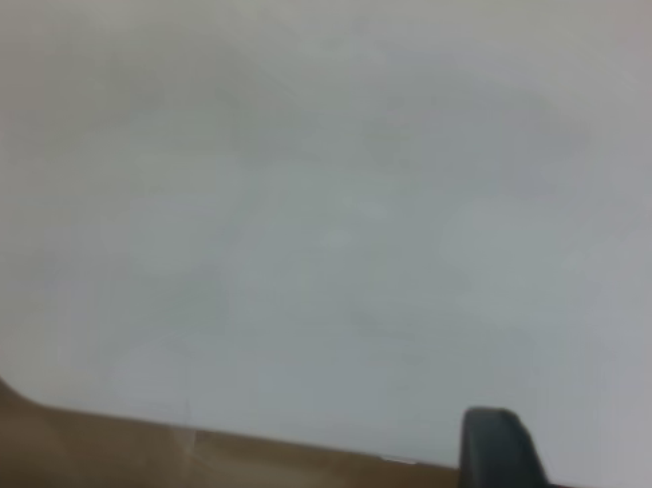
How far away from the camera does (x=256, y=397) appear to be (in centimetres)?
39.1

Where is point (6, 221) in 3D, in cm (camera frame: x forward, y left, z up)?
(40.8, 16.2, 1.2)

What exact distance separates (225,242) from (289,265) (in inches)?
1.36

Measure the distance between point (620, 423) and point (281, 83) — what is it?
0.238 metres

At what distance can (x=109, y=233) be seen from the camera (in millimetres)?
408

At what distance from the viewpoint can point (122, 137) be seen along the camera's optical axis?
1.380ft

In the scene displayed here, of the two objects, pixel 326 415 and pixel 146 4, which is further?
pixel 146 4

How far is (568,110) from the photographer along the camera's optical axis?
43.1 cm

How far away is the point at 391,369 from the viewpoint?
0.396 m

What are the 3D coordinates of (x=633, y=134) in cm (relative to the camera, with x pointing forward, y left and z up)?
(42.9, -15.7, 5.6)

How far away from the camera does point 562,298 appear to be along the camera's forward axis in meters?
0.407

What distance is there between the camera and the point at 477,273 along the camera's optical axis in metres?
0.409

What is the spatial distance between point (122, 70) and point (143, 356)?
0.152m

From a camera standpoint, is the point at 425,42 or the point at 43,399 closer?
the point at 43,399

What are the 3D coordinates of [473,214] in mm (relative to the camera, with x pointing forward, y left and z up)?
(416, -74, 15)

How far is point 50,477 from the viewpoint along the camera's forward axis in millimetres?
1335

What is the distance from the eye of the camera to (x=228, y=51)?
1.423 feet

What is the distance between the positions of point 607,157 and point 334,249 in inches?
5.80

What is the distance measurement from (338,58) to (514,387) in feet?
0.629

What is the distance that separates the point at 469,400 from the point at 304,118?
165 millimetres
